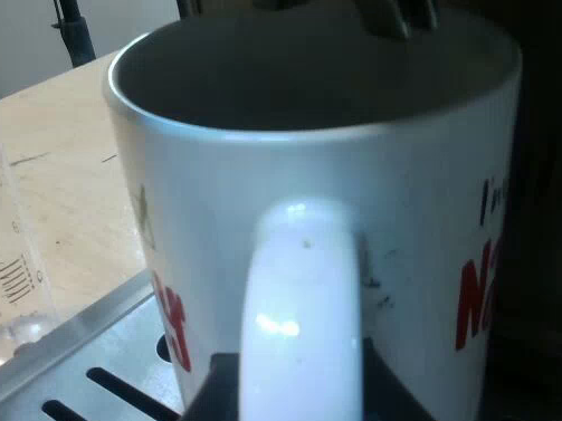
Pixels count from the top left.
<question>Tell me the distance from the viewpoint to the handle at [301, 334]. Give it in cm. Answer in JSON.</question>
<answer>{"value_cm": 9.2}</answer>
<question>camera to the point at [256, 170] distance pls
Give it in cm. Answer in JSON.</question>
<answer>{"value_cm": 11.9}</answer>
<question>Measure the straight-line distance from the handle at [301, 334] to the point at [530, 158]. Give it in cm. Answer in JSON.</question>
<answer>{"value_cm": 10.4}</answer>
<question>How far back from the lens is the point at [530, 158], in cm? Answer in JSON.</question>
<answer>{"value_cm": 17.1}</answer>
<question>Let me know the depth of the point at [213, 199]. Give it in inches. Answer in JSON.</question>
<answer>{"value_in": 4.9}</answer>
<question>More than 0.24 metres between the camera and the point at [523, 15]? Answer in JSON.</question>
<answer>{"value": false}</answer>
